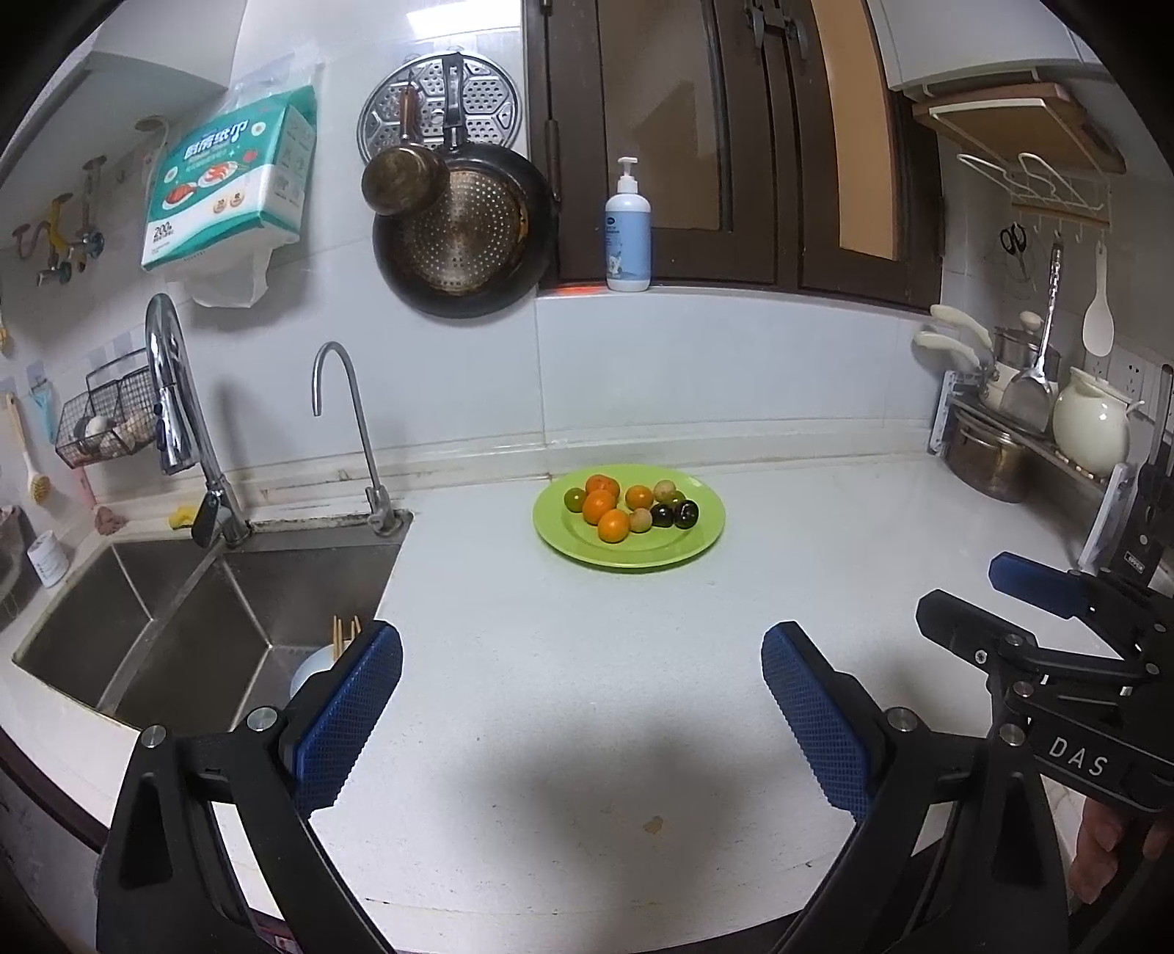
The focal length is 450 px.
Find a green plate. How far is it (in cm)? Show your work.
Position in the image: (666, 544)
Opposite edges: (533, 516), (724, 516)
Span in pixels = 724 - 533 = 191 px
Actual span: about 21.7 cm
Distance = focal length * actual span / span in pixels = 450 * 21.7 / 191 = 51.1 cm
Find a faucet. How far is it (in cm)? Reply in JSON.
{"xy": [385, 521], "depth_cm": 55.3}
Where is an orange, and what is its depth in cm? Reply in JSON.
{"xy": [613, 525], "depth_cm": 47.4}
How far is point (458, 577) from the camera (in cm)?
44.9
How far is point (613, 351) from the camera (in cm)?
57.3
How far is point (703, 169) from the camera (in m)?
0.525
